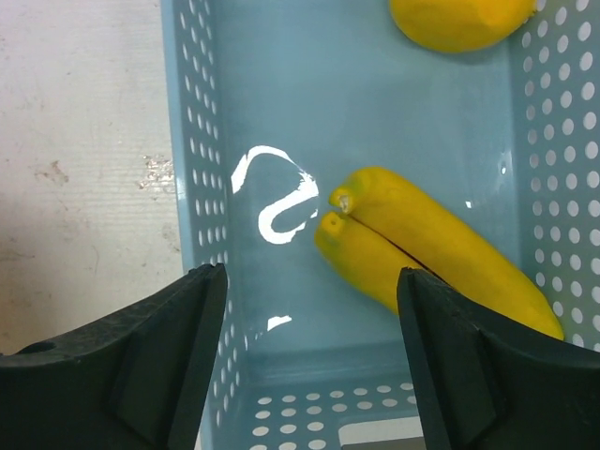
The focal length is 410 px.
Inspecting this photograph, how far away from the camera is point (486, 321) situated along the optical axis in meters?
0.089

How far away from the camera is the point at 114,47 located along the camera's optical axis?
0.264 metres

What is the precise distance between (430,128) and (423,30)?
2.40 inches

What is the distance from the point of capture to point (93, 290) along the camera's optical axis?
270 millimetres

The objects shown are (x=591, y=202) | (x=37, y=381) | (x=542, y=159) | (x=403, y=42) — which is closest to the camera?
(x=37, y=381)

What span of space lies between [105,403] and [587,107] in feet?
0.778

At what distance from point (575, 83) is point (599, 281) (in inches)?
4.07

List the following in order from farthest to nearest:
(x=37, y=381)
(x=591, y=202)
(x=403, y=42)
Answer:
(x=403, y=42), (x=591, y=202), (x=37, y=381)

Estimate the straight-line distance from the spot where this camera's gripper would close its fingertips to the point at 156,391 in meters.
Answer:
0.073

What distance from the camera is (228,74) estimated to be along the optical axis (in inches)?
10.37

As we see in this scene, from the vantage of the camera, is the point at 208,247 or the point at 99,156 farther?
the point at 99,156

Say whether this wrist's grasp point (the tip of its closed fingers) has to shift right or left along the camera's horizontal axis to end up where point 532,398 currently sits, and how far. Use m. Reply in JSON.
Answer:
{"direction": "right", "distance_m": 0.030}

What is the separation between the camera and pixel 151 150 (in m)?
0.267

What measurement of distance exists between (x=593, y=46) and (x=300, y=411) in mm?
247

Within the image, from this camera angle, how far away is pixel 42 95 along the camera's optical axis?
26.6cm

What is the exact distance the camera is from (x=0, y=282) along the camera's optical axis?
0.887ft

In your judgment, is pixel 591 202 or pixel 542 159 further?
pixel 542 159

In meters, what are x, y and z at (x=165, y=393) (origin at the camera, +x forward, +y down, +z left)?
(0.093, 0.038, 0.030)

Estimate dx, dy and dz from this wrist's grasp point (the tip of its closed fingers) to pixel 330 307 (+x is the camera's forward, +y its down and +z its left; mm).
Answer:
(120, 37, -17)

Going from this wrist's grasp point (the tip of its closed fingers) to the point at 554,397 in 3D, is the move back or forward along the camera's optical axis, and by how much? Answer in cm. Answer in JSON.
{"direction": "back", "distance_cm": 9.8}

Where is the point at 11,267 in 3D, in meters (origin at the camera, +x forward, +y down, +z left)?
(0.270, 0.028, 0.187)

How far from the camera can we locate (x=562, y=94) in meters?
0.214

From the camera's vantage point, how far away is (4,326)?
0.271m

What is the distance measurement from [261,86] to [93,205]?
0.133m

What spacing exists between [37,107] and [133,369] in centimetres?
25.4

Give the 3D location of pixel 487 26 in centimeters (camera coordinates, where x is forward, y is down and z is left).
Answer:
(21.1, -10.6, -10.1)

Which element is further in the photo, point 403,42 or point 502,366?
point 403,42
